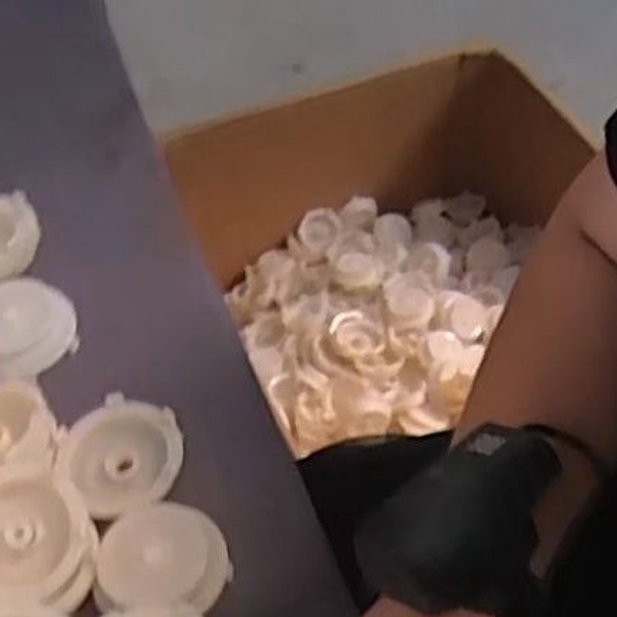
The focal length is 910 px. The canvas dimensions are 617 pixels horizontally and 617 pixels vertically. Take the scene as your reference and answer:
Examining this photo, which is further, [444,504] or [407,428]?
[407,428]

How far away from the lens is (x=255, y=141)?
3.373 feet

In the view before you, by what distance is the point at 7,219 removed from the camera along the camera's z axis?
47.7cm

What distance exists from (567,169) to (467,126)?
254mm

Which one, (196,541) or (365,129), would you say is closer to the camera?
(196,541)

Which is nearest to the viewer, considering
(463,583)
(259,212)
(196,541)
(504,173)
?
(463,583)

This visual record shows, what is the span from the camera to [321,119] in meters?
1.048

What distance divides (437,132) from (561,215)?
2.644 feet

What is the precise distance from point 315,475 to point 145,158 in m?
0.223

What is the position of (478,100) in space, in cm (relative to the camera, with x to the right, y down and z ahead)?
(21.9, -26.5, 117.6)

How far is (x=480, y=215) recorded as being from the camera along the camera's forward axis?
1.193 meters

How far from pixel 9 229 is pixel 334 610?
0.251 meters

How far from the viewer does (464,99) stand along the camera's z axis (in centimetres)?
116.0

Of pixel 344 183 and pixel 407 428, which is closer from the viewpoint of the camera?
pixel 407 428

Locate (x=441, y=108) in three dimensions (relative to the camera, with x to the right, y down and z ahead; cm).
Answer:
(16.7, -25.0, 114.9)

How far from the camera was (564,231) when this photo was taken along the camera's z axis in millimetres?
390

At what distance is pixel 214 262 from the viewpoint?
1160 millimetres

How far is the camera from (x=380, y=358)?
95.7cm

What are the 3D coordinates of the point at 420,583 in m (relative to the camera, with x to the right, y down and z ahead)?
(0.033, 0.082, 0.268)

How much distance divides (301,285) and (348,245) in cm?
8.0

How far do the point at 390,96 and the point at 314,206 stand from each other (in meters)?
0.175

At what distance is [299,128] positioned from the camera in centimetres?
104.4

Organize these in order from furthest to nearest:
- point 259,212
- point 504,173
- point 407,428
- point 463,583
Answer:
point 504,173 > point 259,212 > point 407,428 > point 463,583
